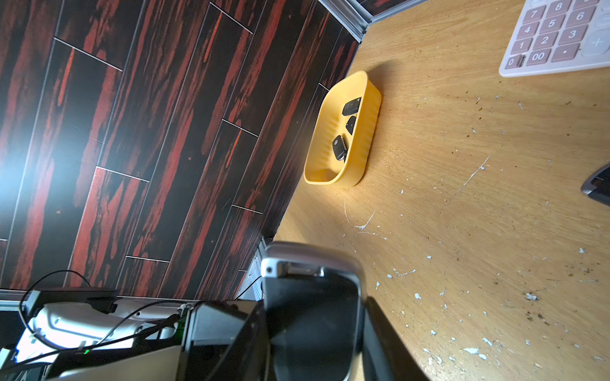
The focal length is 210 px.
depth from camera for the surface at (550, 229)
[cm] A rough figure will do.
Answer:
21cm
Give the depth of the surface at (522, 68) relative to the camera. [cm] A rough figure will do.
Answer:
26cm
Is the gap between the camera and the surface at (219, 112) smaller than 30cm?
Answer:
No
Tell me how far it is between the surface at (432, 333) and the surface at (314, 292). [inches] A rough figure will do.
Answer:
11in
